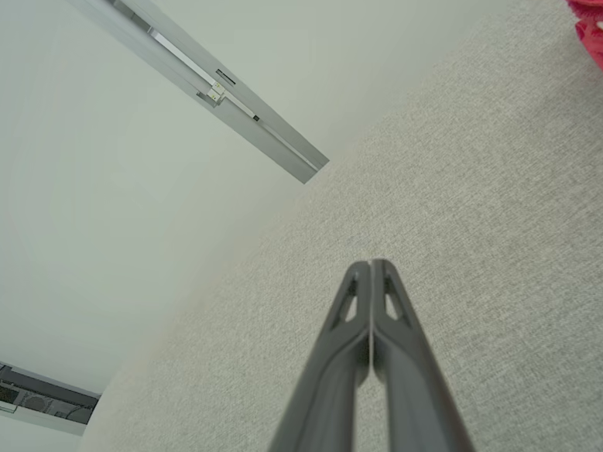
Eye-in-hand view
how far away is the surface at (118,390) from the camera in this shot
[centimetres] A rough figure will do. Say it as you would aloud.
fifty-eight centimetres

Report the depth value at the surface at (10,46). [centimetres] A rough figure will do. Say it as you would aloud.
sixty-seven centimetres

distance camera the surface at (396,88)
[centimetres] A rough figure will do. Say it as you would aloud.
sixty-nine centimetres

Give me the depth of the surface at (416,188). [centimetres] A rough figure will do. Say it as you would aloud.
twenty-seven centimetres

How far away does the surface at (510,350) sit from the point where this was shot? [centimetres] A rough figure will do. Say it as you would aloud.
sixteen centimetres

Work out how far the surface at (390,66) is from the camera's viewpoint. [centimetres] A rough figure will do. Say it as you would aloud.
sixty-eight centimetres

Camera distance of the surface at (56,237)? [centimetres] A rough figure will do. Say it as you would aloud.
ninety centimetres

